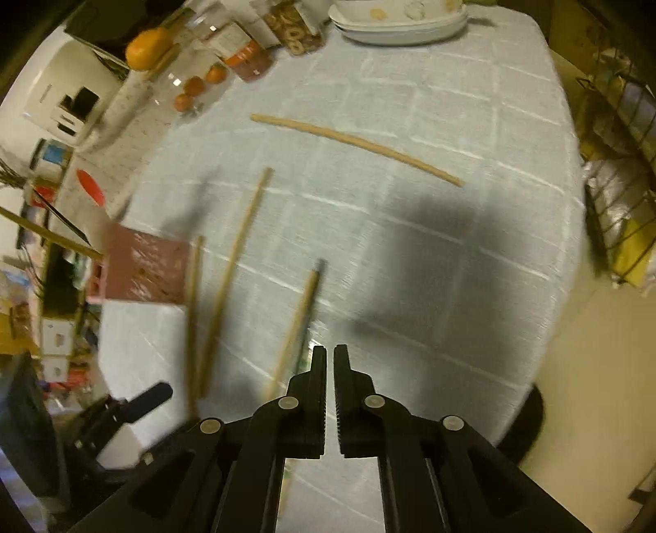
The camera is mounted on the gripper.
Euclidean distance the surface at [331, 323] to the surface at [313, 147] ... 153mm
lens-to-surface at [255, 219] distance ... 213mm
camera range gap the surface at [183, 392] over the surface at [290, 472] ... 60mm
